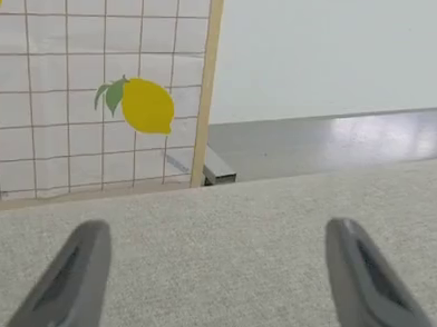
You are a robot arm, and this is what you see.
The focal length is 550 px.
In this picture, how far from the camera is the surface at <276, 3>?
963 mm
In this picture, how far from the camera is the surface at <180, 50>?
750 mm
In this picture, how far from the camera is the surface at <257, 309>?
209 mm
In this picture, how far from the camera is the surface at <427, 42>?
1155 mm
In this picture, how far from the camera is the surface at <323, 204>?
298 mm
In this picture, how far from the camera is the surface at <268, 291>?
220 mm
